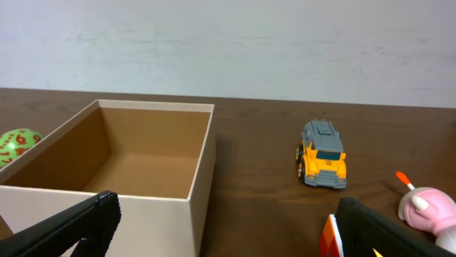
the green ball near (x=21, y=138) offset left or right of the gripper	0.300 meters left
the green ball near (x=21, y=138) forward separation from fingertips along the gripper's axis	0.224 meters
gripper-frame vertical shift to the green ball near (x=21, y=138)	0.083 meters down
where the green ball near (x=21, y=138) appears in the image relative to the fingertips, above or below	above
